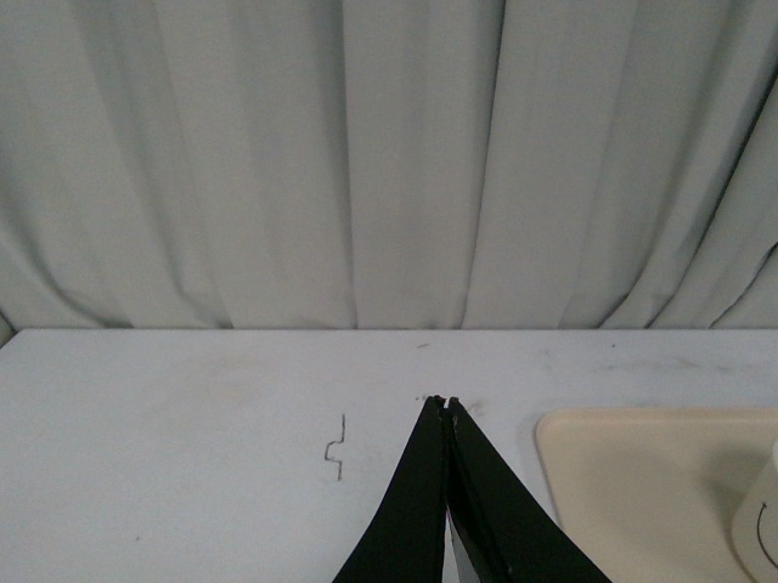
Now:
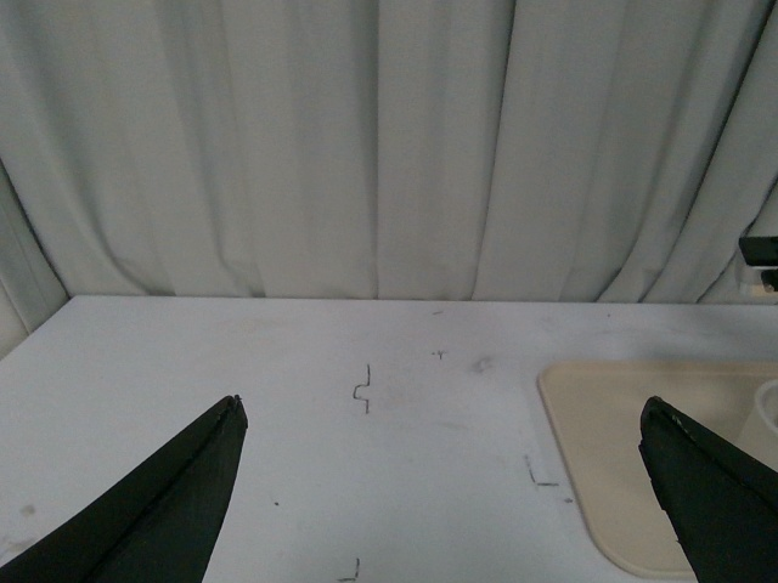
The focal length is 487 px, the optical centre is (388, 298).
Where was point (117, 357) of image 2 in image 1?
[60, 408]
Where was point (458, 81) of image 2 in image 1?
[440, 92]
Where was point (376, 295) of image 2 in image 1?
[355, 325]
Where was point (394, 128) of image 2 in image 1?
[366, 145]
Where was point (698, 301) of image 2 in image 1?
[712, 326]
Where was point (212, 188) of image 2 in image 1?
[161, 215]
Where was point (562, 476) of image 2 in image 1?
hidden
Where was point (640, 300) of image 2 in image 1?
[648, 325]
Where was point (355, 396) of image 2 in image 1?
[327, 457]
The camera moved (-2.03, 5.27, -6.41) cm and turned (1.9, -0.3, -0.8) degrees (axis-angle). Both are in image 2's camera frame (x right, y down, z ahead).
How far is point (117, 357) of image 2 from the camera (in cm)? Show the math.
In image 1: (60, 408)
Lens distortion: small
Corrected for the turn = (60, 408) rotated by (-1.9, 0.3, 0.8) degrees = (59, 420)
Parallax in y = 420 - 357 = 63 px
Pixels from centre = 420 - 298 = 122 px
Depth = (focal length * move down - pixels from centre * move ahead) / parallax = (487 * 5.27 - 122 * (-6.41)) / 63 = (2566.49 - (-782.02)) / 63 = 3348.51 / 63 = 53.2 cm
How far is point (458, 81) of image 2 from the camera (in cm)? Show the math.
In image 1: (440, 92)
Lens distortion: small
Corrected for the turn = (440, 92) rotated by (-1.9, 0.3, 0.8) degrees = (445, 111)
Parallax in y = 111 - 81 = 30 px
Pixels from centre = 111 - 298 = -187 px
Depth = (focal length * move down - pixels from centre * move ahead) / parallax = (487 * 5.27 - (-187) * (-6.41)) / 30 = (2566.49 - 1198.67) / 30 = 1367.82 / 30 = 45.6 cm
